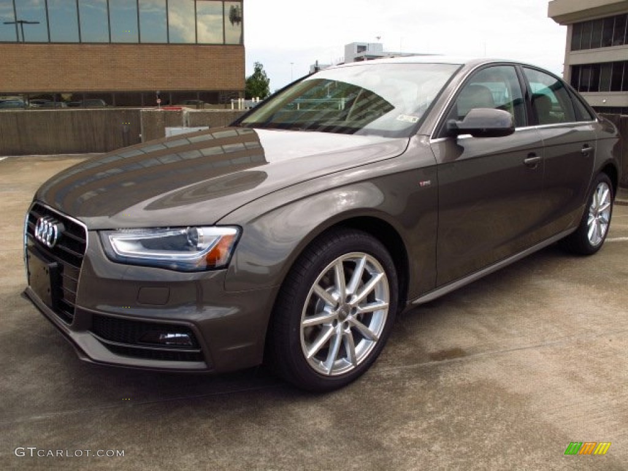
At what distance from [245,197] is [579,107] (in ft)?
11.5

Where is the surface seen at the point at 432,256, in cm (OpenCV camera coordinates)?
(63, 11, 321)

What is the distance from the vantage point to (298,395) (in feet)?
9.30

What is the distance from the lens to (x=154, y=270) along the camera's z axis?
2.34 m

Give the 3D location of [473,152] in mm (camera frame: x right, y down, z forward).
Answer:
(906, -473, 3404)

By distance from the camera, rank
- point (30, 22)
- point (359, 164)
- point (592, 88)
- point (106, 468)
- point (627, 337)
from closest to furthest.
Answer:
point (106, 468)
point (359, 164)
point (627, 337)
point (30, 22)
point (592, 88)

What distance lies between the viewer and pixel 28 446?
2434 mm

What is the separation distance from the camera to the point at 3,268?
4.70m

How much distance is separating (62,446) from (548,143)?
344 cm

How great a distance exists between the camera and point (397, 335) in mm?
3521

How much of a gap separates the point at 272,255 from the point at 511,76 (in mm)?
2512

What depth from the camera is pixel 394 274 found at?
301 centimetres

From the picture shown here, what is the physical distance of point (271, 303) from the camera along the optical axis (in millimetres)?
2469

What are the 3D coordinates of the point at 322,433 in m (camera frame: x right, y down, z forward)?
(0.04, 0.84, 2.53)

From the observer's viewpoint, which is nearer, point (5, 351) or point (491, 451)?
point (491, 451)

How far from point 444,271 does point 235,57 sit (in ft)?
84.5

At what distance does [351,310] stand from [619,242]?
3.92m

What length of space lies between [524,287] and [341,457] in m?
2.50

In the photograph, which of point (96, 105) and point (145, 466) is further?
point (96, 105)

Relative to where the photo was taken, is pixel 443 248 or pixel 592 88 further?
pixel 592 88

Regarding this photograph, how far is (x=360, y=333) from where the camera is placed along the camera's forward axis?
296cm

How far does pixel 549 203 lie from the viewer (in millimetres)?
4152

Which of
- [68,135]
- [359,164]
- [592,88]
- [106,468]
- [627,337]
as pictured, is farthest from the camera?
[592,88]
